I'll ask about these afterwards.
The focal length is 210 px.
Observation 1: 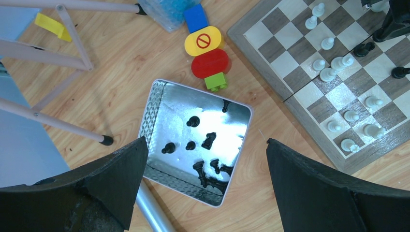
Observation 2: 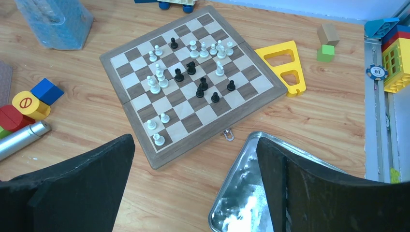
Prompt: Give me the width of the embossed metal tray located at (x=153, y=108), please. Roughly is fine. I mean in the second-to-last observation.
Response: 7 inches

